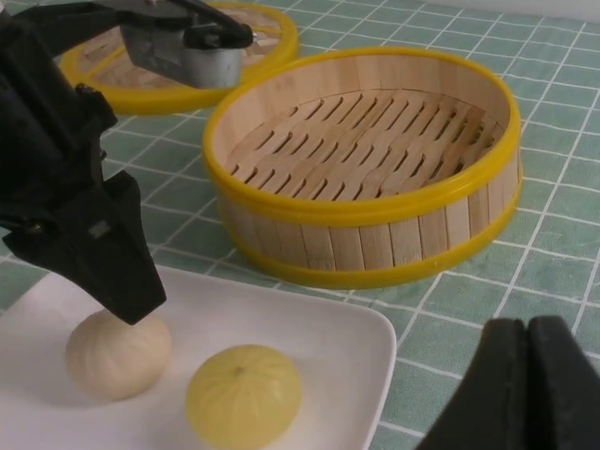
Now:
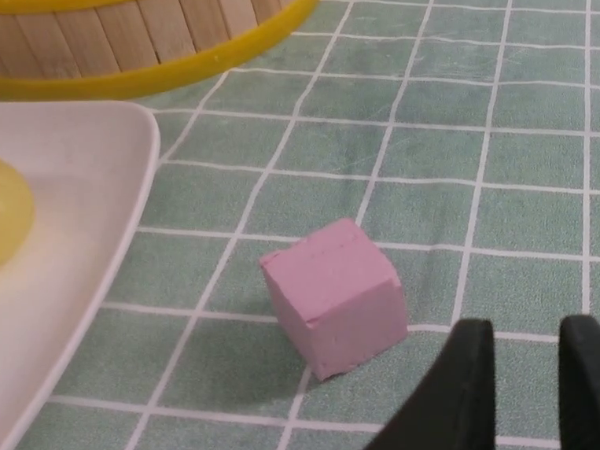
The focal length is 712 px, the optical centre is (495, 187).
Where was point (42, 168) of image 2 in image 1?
[303, 351]
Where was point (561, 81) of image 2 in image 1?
out of view
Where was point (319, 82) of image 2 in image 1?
[512, 296]
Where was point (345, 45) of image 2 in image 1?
[535, 259]
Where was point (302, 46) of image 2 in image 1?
[500, 256]
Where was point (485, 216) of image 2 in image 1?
out of view
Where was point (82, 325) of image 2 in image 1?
out of view
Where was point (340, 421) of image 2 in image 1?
out of view
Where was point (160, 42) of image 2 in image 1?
[398, 251]
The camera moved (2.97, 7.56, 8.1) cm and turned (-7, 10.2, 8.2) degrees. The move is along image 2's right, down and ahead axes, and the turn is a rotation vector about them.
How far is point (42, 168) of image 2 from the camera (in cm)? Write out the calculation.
Match in image 1: (303, 351)
Lens distortion: small
With the camera's turn undone = (303, 351) rotated by (7, -10.2, -8.2) degrees = (186, 305)
Disparity in x = 186 − 42 = 144 px
Pixels from centre = 186 − 495 = -309 px
Depth = (focal length × move right − pixels from centre × move ahead) ÷ disparity = (712 × 2.97 − (-309) × 8.1) ÷ 144 = (2114.64 − (-2502.9)) ÷ 144 = 4617.54 ÷ 144 = 32.1 cm
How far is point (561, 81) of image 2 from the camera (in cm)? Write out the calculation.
Match in image 1: out of view, so can't triangulate
Depth ≈ 39.1 cm
